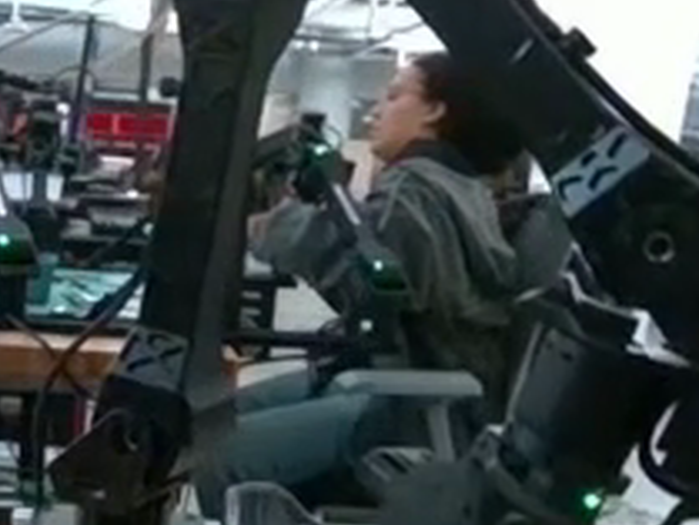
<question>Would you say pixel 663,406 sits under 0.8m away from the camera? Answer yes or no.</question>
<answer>yes</answer>
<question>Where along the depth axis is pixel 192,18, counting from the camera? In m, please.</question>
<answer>approximately 0.572m</answer>
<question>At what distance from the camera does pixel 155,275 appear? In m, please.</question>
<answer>approximately 0.595m</answer>
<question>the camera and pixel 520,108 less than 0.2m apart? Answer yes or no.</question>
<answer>no</answer>
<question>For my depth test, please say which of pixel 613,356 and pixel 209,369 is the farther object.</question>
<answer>pixel 209,369</answer>
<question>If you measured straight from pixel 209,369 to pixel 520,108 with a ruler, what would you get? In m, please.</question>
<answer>approximately 0.212m</answer>
